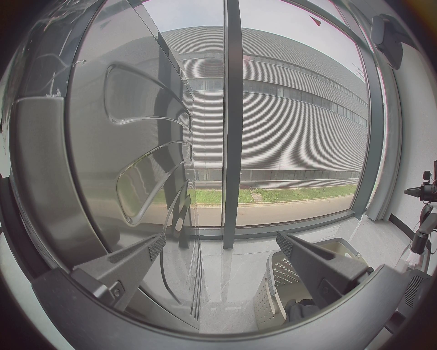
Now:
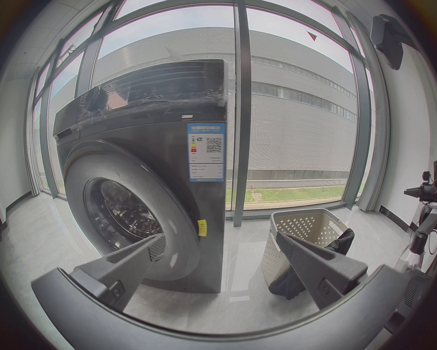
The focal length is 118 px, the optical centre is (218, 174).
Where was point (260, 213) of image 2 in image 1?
[256, 230]
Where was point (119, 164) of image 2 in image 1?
out of view
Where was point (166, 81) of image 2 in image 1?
out of view
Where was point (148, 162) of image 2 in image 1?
out of view
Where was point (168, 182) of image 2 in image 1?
out of view
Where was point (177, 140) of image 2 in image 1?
out of view
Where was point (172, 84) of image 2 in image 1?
out of view
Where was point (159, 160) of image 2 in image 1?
out of view
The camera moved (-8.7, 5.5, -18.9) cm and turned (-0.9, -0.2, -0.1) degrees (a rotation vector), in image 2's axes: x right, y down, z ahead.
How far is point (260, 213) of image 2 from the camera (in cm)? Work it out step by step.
Same point in image 1: (256, 230)
Lens distortion: too large to triangulate
Depth ≈ 98.9 cm
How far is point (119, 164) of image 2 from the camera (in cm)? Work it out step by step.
Same point in image 1: out of view, so can't triangulate
Depth ≈ 18.0 cm
